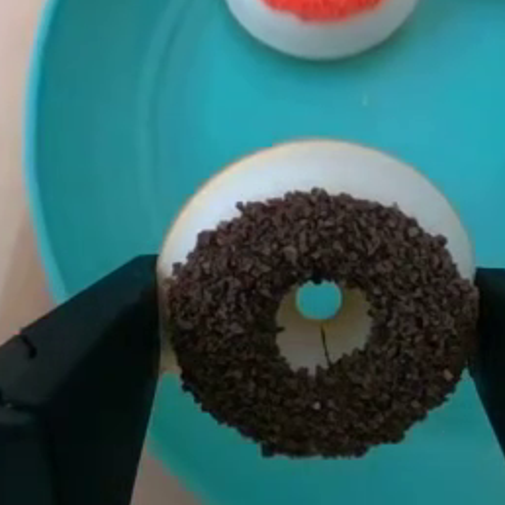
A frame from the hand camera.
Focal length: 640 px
If the dark brown donut stays put, does the teal plate seen at (476, 98) need a nudge closer to the camera or farther from the camera to meet it? closer
Seen from the wrist camera, is moving the dark brown donut toward the teal plate seen at (476, 98) a move to the right or to the left? right
Hey, can you tell me if the dark brown donut is wider than 2.2 cm? yes
For reaching the dark brown donut, does the teal plate seen at (476, 98) go up or down in the picture? down
